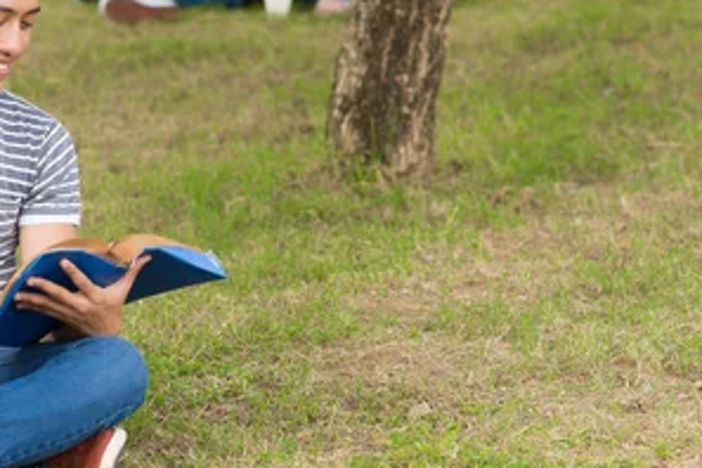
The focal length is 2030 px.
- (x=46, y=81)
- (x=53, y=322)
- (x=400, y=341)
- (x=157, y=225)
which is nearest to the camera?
(x=53, y=322)

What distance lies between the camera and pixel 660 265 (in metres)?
5.36

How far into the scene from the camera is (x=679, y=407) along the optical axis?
169 inches

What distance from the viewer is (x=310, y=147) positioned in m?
6.66

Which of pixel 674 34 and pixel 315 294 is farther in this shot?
pixel 674 34

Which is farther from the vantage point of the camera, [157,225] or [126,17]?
[126,17]

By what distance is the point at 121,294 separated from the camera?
375 cm

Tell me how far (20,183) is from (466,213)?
223cm

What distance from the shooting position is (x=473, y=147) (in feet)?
21.9

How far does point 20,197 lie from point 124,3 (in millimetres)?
4963

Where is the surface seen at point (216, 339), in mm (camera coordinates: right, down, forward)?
(-322, 251, 4839)

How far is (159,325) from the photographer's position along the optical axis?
5001mm

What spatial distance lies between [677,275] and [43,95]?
10.5 ft

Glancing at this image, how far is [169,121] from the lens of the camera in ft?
23.8

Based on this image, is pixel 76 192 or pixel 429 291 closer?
pixel 76 192

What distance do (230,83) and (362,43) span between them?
5.54 feet

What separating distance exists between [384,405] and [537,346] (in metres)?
0.51

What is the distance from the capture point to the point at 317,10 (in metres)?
8.99

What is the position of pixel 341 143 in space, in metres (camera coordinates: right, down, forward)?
(-0.03, -0.28, 6.28)

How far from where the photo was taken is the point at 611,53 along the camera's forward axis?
8078 mm

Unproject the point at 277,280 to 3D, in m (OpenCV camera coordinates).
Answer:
(-0.19, 0.12, 5.37)

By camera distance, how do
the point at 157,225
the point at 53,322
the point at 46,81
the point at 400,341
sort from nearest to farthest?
the point at 53,322 → the point at 400,341 → the point at 157,225 → the point at 46,81

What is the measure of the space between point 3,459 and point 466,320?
151cm
